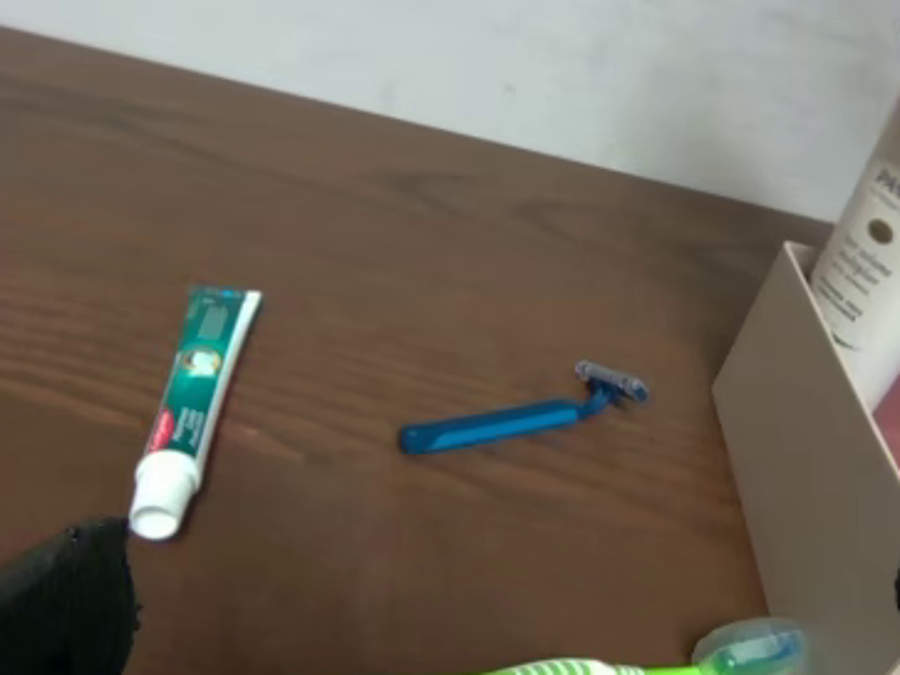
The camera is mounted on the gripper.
[INFO] depth of the toothpaste at pixel [224, 306]: 14.1 in
[INFO] the toothpaste at pixel [224, 306] width: 0.8 in
[INFO] 3D dist the green toothbrush at pixel [747, 663] to the toothpaste at pixel [224, 306]: 9.9 in
[INFO] the blue razor at pixel [432, 438] depth: 13.1 in
